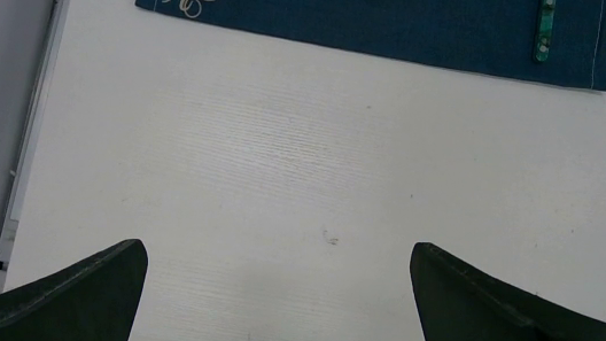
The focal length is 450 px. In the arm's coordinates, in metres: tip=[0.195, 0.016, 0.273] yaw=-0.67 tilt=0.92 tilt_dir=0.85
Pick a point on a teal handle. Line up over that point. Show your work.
Teal handle: at (543, 44)
Spot straight below the gripper: (269, 228)
Error right in the picture: about 0.258 m
Error up in the picture: about 0.177 m
Picture right, in the arm's axes = (cos(yaw), sin(yaw)) = (cos(-0.67), sin(-0.67)) = (0.784, -0.621)
Picture up, in the arm's axes = (-sin(yaw), cos(yaw)) = (0.621, 0.784)
Move = error right * picture right + error up * picture up = 0.258 * (0.784, -0.621) + 0.177 * (0.621, 0.784) = (0.312, -0.021) m
Goal = tip + move = (0.195, 0.016) + (0.312, -0.021) = (0.507, -0.005) m
Distance to move = sqrt(0.312^2 + (-0.021)^2) = 0.313 m
Lined up to begin with (within 0.02 m)? 0.313 >= 0.02, so no
